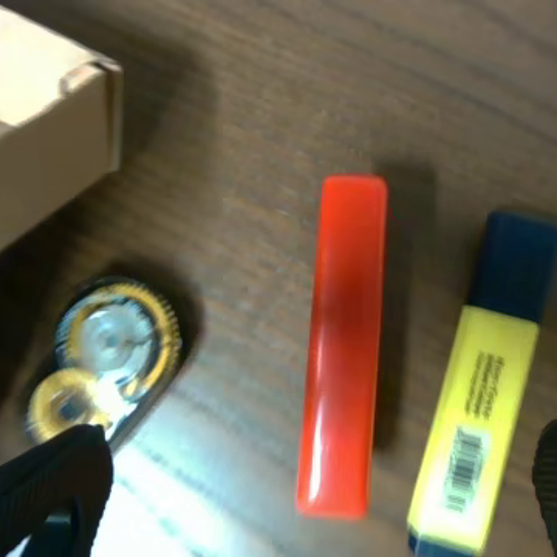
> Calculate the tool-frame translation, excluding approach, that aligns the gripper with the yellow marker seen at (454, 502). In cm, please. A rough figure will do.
Move the gripper 4 cm right and 6 cm down.
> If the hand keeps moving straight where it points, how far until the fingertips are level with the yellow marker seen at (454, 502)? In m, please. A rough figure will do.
0.04 m ahead.
